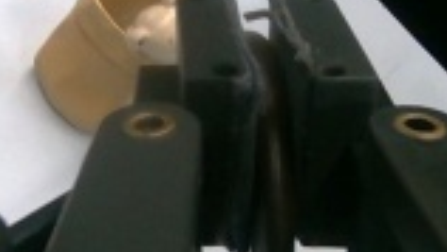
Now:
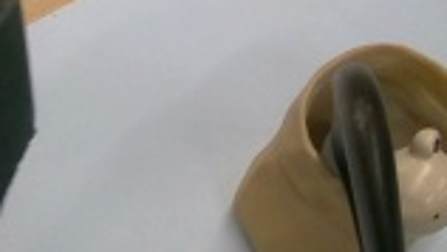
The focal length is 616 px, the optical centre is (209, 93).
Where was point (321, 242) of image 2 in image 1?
[96, 75]
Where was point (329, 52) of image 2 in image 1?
out of view
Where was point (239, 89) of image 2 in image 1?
out of view
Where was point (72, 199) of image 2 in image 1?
out of view
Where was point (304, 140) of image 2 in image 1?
out of view
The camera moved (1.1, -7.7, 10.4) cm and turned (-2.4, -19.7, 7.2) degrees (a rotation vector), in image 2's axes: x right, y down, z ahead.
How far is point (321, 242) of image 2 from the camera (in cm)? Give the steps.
Same point in image 1: (96, 75)
Lens distortion: small
Without the rotation = (96, 75) rotated by (2.4, 19.7, -7.2) degrees = (306, 50)
Parallax in y = 50 - 242 = -192 px
Pixels from centre = 50 - 93 = -43 px
Depth = (focal length * move down - pixels from centre * move ahead) / parallax = (616 * (-7.7) - (-43) * 10.4) / (-192) = (-4743.2 - (-447.2)) / (-192) = -4296 / (-192) = 22.4 cm
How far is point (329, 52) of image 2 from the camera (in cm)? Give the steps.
Same point in image 1: out of view, so can't triangulate
Depth by eye ~ 33.8 cm
